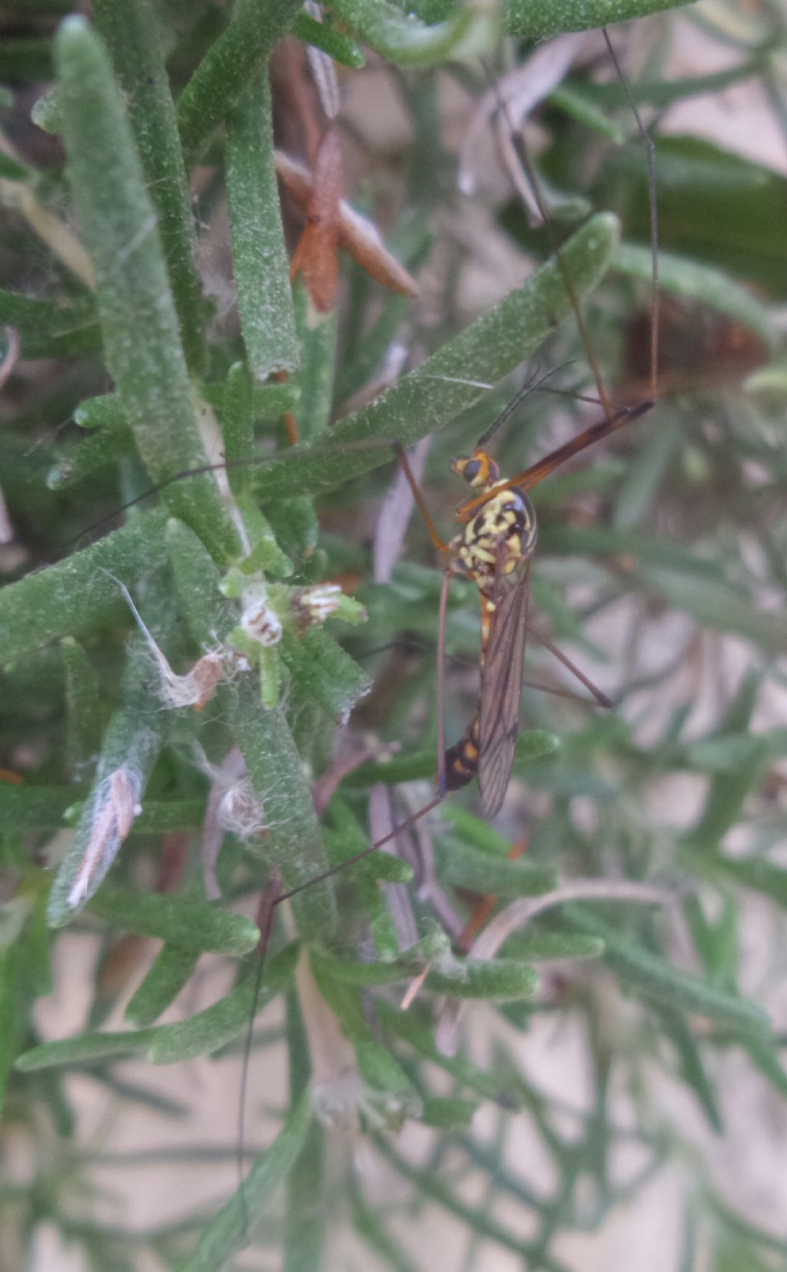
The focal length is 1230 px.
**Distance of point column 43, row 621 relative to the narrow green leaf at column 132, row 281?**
0.7in

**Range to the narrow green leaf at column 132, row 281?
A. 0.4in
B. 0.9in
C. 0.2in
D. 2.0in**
D

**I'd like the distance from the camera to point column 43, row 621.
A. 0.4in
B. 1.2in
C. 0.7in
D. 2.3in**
D

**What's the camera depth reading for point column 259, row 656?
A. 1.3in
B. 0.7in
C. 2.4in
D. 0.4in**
C

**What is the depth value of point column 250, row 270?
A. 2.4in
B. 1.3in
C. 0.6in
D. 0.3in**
A

